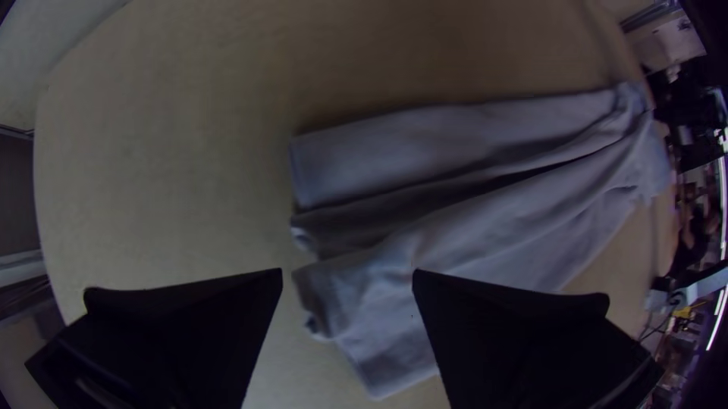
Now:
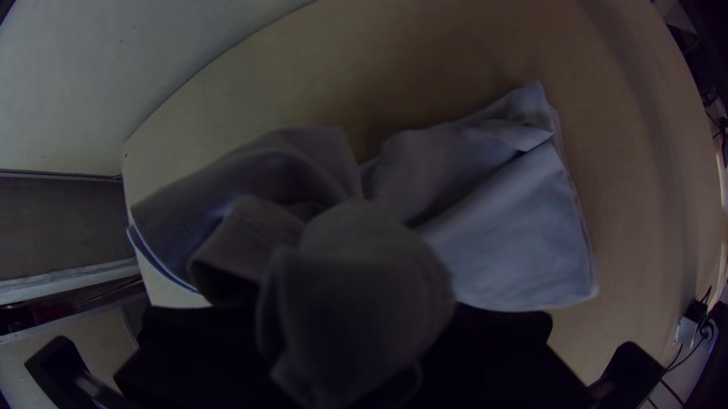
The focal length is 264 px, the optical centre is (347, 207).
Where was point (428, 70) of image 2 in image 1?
[486, 24]
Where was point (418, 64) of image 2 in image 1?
[475, 16]
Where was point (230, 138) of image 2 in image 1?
[223, 41]
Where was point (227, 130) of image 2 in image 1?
[218, 31]
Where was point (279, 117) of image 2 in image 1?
[311, 21]
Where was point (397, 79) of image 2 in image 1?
[459, 22]
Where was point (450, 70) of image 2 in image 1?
[504, 31]
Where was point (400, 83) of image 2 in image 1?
[462, 26]
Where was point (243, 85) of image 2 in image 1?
out of view
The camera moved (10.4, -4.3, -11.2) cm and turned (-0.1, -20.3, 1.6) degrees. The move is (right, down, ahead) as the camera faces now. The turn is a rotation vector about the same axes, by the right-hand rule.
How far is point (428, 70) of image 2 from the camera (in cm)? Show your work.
Match in image 1: (486, 24)
Lens distortion: too large to triangulate
Depth ≈ 24.0 cm
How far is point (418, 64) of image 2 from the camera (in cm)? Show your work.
Match in image 1: (475, 16)
Lens distortion: too large to triangulate
Depth ≈ 24.3 cm
